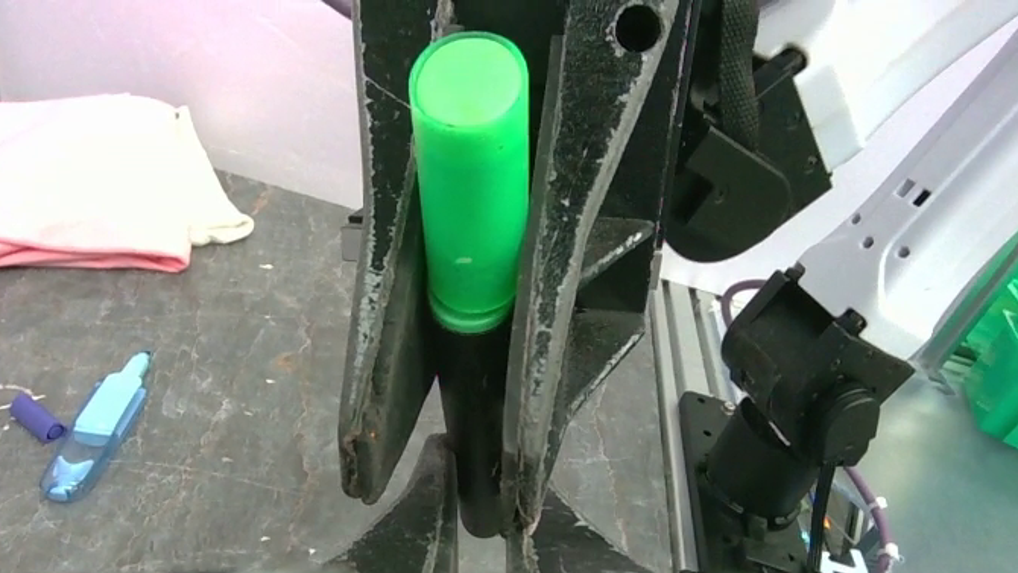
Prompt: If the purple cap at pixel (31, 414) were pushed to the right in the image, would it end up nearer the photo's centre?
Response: yes

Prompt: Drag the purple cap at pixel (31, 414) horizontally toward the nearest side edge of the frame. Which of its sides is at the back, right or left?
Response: right

